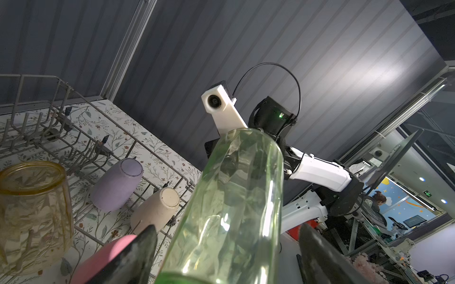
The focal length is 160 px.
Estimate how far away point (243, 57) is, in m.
0.634
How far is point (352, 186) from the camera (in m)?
0.406
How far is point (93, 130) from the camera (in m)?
0.538
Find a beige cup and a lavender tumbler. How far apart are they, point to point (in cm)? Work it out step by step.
Beige cup: at (155, 211), depth ≈ 34.5 cm
Lavender tumbler: at (111, 192), depth ≈ 34.1 cm
Gap across the image ≈ 10.1 cm
Depth gap = 34.5 − 34.1 = 0.4 cm
Straight-line distance = √(gap across the image² + depth gap²) = √(10.1² + 0.4²) = 10.1 cm
